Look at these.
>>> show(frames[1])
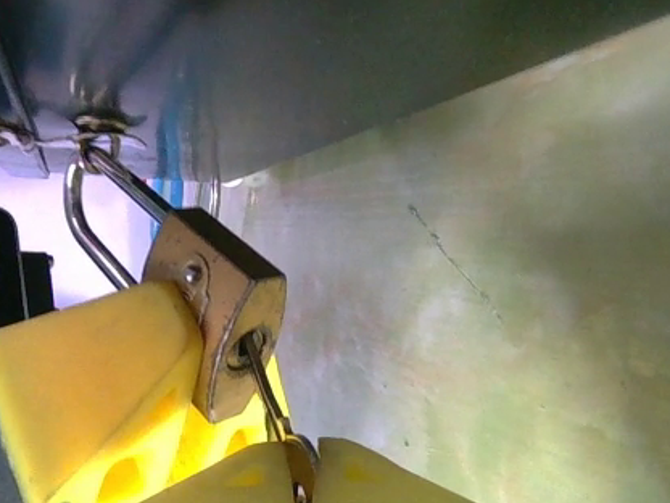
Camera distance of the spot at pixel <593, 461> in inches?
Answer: Estimated at 3.8 inches.
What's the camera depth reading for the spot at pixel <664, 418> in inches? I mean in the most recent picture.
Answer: Its depth is about 3.4 inches.
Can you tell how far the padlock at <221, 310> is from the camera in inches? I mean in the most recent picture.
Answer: The padlock at <221, 310> sits about 4.0 inches away.
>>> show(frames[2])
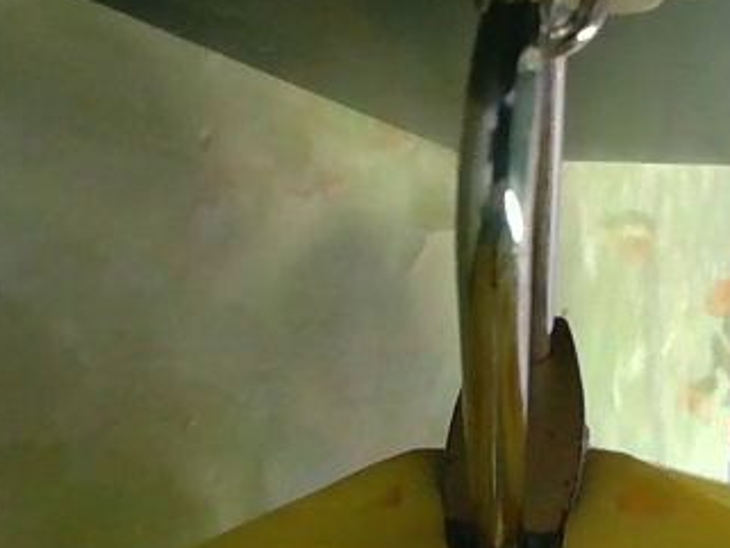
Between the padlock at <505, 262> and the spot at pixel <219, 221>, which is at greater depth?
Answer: My answer is the spot at pixel <219, 221>.
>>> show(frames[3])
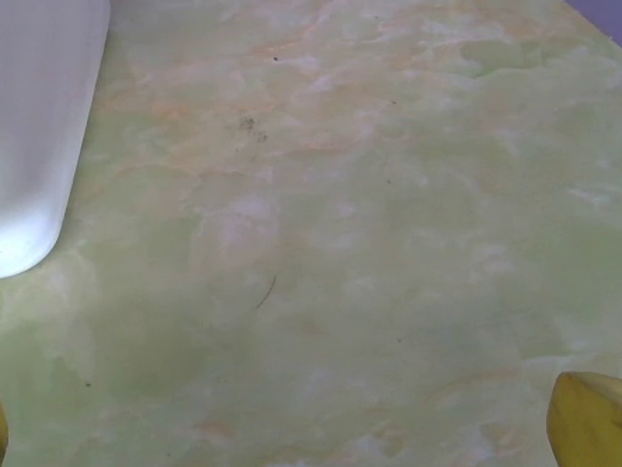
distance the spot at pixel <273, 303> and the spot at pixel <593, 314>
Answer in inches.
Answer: Best guess: 4.0 inches.
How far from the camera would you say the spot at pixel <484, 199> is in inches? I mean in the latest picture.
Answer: Looks like 8.4 inches.
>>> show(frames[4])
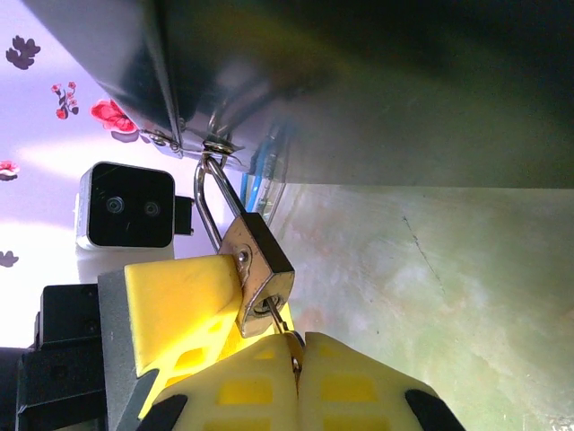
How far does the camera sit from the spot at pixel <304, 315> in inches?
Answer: Its depth is about 10.2 inches.
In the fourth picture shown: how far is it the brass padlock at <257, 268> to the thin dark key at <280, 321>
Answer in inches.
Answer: approx 0.9 inches
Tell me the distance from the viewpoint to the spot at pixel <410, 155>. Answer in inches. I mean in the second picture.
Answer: It's 6.3 inches away.
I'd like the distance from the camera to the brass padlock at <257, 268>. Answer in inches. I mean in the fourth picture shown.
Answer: The camera is 3.8 inches from the brass padlock at <257, 268>.
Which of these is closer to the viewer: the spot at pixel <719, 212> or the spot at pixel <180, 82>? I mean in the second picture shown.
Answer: The closer one is the spot at pixel <180, 82>.
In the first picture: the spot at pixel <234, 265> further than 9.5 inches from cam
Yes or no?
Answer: No
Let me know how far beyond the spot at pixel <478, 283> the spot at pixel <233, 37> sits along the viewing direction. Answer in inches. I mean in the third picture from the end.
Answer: That's about 1.8 inches.
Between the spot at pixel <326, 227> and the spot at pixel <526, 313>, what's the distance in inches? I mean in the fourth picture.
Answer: It's about 5.7 inches.
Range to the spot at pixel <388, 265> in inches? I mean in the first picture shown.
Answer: Somewhere near 6.1 inches.
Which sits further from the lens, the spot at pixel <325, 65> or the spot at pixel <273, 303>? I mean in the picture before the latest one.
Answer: That would be the spot at pixel <325, 65>.
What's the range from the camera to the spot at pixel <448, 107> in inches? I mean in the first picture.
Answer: Depth: 5.1 inches.
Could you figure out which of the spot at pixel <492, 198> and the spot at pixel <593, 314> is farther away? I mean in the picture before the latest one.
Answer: It's the spot at pixel <492, 198>.
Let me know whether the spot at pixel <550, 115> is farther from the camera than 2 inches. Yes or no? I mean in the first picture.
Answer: Yes
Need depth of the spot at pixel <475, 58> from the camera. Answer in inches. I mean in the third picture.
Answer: Its depth is about 10.6 inches.
